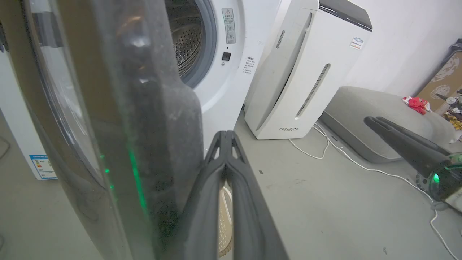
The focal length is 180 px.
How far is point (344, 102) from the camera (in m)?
1.186
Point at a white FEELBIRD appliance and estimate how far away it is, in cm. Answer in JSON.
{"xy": [326, 27], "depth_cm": 67.5}
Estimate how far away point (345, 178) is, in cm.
98.0
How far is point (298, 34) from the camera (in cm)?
72.5
